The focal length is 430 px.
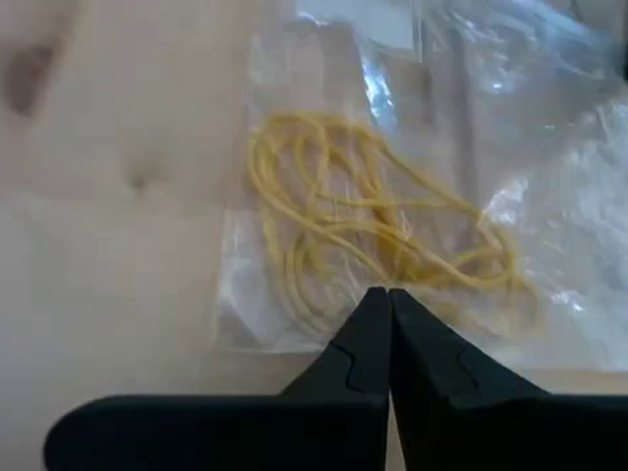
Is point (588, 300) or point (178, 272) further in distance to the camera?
point (588, 300)

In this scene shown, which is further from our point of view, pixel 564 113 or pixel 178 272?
pixel 564 113

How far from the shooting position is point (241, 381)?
98mm

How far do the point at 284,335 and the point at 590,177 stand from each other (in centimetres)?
13.7

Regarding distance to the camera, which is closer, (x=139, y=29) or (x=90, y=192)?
(x=90, y=192)

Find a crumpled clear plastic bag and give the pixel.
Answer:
[581, 249]

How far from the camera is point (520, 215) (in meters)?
0.141

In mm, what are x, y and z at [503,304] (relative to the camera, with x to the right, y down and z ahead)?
(57, 21, 124)

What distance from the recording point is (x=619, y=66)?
0.652 ft

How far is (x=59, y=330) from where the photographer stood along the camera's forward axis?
95 mm

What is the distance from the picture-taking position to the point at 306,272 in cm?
11.4

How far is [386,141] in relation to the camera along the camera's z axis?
140 millimetres

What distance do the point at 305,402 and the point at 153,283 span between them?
7.8 cm

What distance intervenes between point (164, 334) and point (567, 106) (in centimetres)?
18.0

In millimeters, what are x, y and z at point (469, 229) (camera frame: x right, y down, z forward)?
(50, -2, 133)

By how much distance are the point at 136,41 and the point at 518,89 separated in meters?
0.144

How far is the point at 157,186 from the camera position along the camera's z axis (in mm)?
115

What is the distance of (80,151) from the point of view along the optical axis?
114 millimetres
